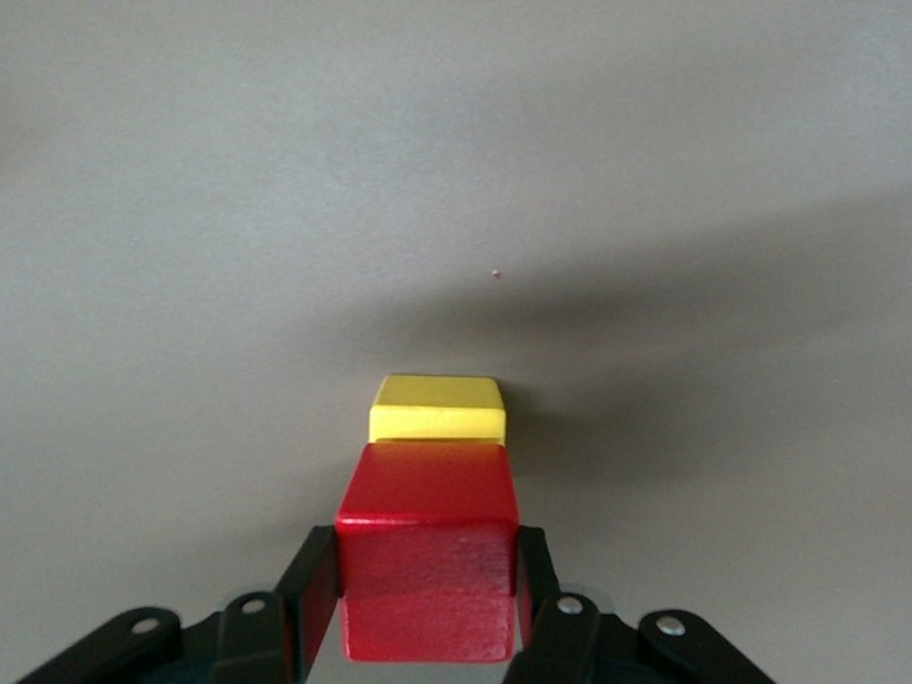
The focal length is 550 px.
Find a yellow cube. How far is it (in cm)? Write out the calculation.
Pixel: (439, 409)
Edges: (371, 408), (505, 411)
Span in the image = √((505 − 371)² + (411 − 408)²) = 134 px
True span ≈ 4.8 cm
Distance = focal length × true span / span in the image = 550 × 4.8 / 134 = 19.7 cm
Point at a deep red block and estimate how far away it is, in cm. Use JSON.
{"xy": [428, 550], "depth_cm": 15.0}
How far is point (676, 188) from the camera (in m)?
0.227
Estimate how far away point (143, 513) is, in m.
0.252
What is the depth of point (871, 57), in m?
0.217
